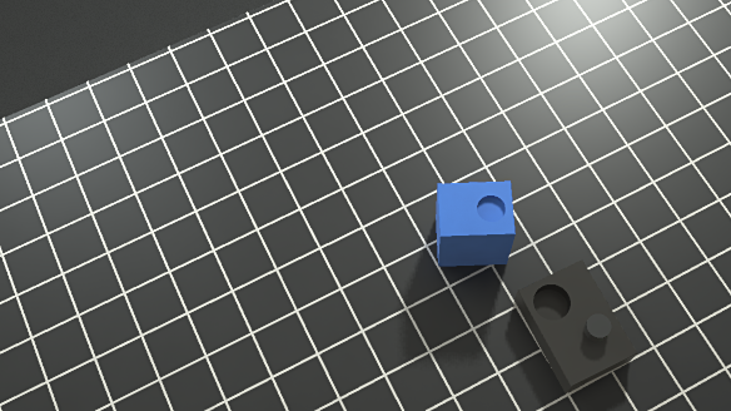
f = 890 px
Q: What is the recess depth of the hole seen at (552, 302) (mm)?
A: About 15 millimetres
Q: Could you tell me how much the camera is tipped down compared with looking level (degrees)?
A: About 68°
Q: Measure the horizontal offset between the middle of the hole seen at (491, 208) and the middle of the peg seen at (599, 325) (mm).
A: About 124 millimetres
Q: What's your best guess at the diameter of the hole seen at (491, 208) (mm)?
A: About 23 millimetres
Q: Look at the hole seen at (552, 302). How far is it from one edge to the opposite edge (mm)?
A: About 31 millimetres
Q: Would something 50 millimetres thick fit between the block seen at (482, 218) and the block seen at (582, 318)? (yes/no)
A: No
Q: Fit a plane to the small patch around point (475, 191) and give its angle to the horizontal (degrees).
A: About 0°
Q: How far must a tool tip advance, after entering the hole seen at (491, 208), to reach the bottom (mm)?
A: About 5 millimetres
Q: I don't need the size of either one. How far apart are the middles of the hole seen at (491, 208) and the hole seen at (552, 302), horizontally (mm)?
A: About 83 millimetres
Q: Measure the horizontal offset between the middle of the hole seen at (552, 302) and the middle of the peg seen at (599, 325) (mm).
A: About 42 millimetres
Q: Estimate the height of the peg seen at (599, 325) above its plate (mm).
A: About 13 millimetres
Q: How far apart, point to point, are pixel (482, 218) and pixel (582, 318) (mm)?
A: About 118 millimetres
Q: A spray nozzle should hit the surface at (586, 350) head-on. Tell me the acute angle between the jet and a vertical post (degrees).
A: About 0°
